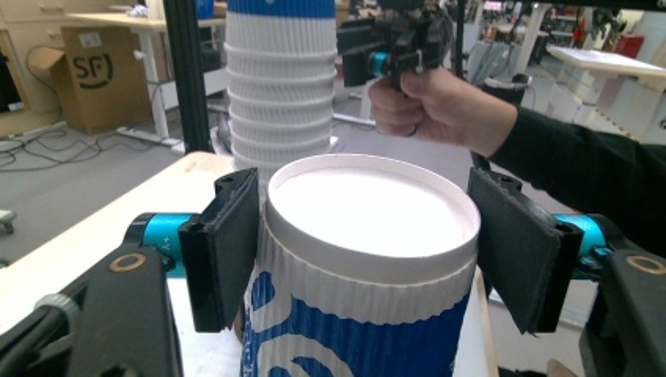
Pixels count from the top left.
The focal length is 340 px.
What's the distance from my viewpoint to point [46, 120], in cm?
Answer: 226.9 cm
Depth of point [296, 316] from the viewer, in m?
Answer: 0.081 m
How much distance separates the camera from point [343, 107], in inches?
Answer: 122.5 in
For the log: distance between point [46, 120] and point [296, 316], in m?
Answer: 2.950 m
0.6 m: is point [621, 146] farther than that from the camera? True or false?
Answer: false
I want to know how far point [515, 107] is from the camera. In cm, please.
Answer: 34.0 cm
